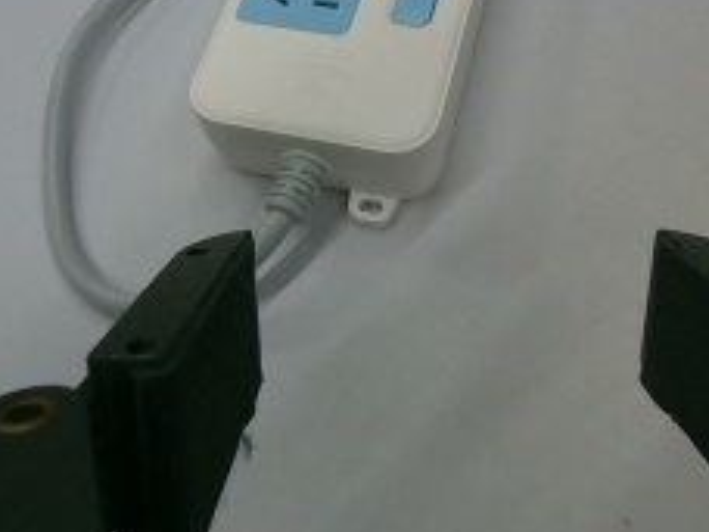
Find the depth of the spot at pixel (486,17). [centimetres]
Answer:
Looks like 21.9 cm.
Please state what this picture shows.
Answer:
The picture shows part of a white power strip with blue details and a grey cord on a pale surface, with black gripper jaws in the foreground.
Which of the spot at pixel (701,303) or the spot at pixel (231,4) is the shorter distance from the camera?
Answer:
The spot at pixel (701,303) is closer to the camera.
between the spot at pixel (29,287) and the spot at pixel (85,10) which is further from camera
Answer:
It's the spot at pixel (85,10).
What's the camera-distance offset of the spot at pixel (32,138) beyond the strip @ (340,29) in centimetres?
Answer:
The gap is 3.8 cm.
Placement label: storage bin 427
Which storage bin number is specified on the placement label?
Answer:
Storage bin 427
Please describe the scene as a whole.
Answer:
A white power strip with light blue parts lies on a pale surface, and its upper portion extends beyond the frame. A grey cord emerges from its near end and curves around to the left. Two black gripper jaws are visible in the foreground, one on either side of the view.
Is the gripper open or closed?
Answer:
The gripper is open.
